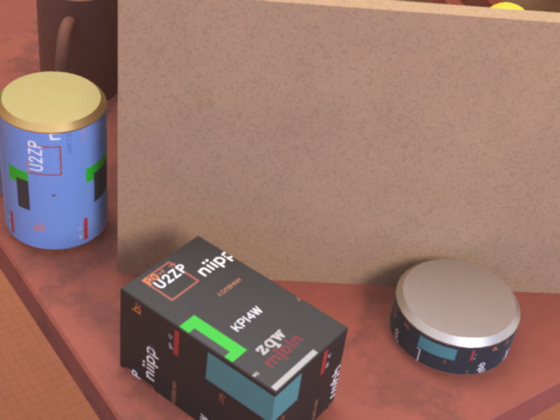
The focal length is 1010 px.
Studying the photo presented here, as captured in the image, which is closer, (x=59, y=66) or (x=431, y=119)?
(x=431, y=119)

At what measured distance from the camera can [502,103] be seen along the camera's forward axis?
639mm

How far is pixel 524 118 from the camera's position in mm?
647

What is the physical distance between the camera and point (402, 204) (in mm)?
687

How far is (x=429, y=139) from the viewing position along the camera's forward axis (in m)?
0.654

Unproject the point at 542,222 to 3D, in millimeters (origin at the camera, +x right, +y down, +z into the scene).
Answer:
(183, 9, 703)

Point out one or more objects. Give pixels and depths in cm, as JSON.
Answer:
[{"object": "mug", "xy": [80, 40], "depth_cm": 83.5}, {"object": "can", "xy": [453, 316], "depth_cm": 66.4}]

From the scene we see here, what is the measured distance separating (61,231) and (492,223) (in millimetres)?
303

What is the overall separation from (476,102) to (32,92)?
0.975ft

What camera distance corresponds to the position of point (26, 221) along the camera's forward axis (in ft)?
2.323

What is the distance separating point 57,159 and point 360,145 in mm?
202

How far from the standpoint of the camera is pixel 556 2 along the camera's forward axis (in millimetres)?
871

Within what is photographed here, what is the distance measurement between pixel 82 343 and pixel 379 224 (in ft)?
0.709

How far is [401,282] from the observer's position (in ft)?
2.256

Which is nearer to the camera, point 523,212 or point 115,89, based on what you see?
point 523,212

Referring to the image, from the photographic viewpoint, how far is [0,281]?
1.810 metres

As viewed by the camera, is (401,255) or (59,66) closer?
(401,255)

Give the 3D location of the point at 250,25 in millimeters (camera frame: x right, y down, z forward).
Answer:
(-17, -109, 597)
